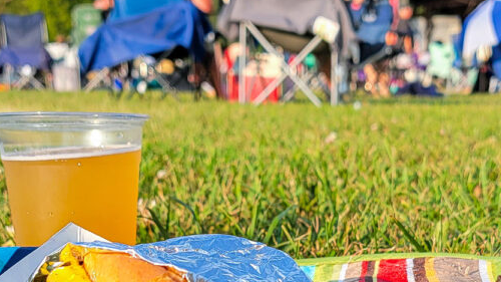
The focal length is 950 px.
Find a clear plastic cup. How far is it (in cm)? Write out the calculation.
Position in the image: (70, 173)
Opposite edges: (1, 156), (136, 187)
Apparent size = sqrt((136 - 1)^2 + (187 - 156)^2) = 139 px
Real size: about 7.8 cm
Depth = focal length * real size / apparent size = 950 * 7.8 / 139 = 53.3 cm
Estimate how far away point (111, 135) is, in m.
0.559
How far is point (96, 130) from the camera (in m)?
0.550
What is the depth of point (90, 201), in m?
0.530
